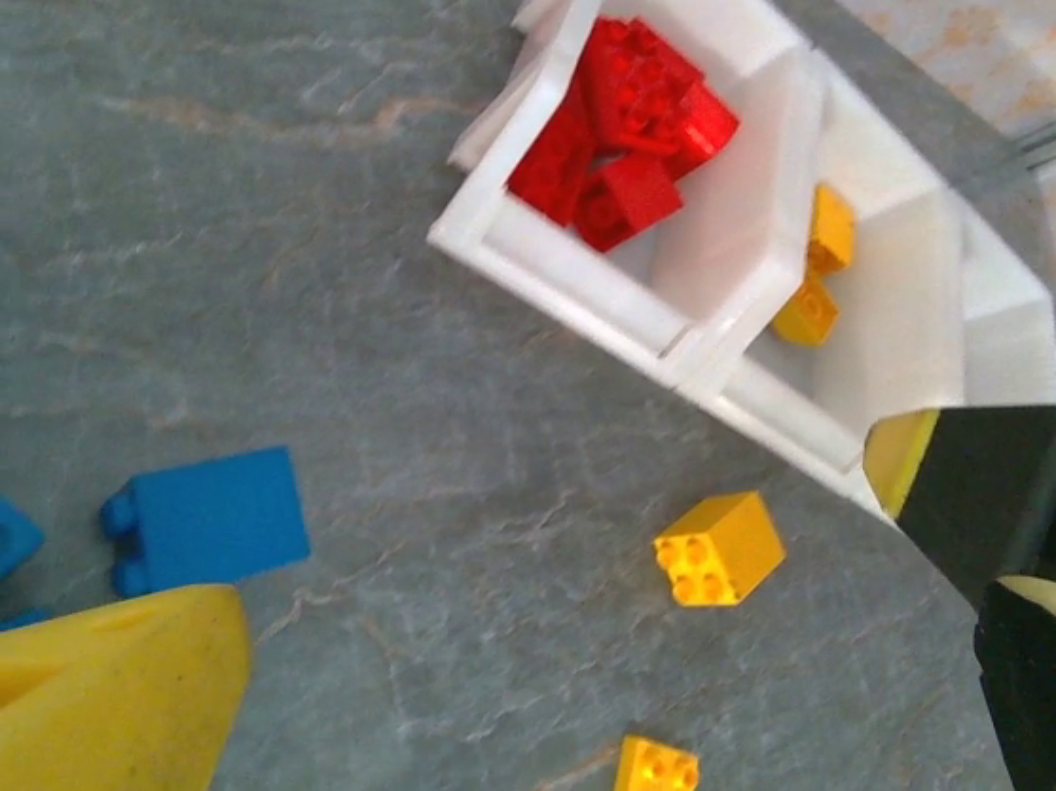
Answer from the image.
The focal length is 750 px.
Q: is the yellow lego thinner than 7 centimeters across
Options: No | Yes
A: Yes
Q: Which is the more distant of the blue legos and the yellow lego?
Options: the yellow lego | the blue legos
A: the yellow lego
